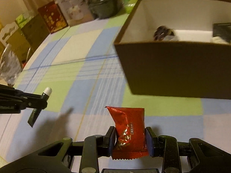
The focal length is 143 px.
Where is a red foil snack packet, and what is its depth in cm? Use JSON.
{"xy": [128, 131], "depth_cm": 12.8}
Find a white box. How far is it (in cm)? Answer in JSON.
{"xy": [73, 7], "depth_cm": 49.6}
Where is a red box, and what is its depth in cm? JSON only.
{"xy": [52, 17], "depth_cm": 52.9}
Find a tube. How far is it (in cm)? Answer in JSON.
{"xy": [44, 97], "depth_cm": 23.9}
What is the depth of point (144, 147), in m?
0.125
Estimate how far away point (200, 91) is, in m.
0.222
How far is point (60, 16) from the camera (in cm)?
54.0
